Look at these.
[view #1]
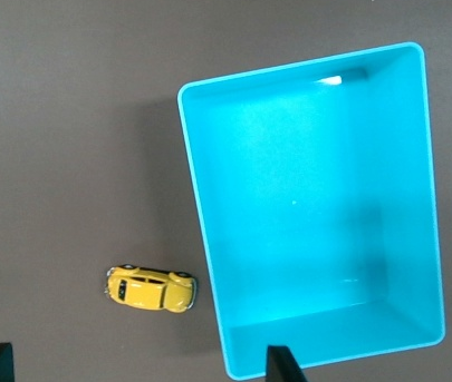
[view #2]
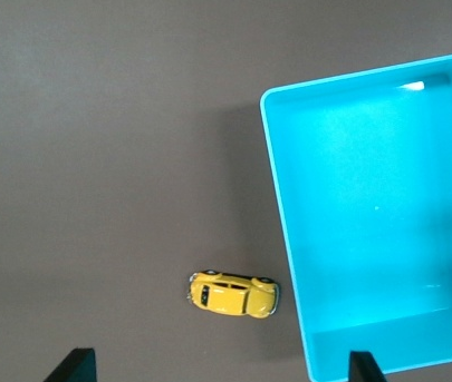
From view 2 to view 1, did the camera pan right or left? Right.
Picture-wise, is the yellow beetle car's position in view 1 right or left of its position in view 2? Left.
